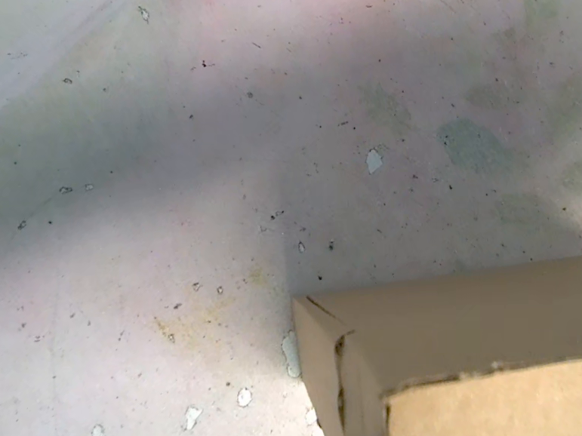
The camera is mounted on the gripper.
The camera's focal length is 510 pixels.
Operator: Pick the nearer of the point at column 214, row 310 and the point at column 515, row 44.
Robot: point at column 214, row 310
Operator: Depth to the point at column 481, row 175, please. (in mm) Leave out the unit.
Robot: 292
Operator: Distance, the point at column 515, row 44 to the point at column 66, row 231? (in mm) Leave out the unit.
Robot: 276
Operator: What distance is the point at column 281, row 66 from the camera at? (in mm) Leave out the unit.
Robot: 280
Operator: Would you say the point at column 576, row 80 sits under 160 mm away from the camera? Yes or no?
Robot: no
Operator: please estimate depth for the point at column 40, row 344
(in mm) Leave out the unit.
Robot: 247
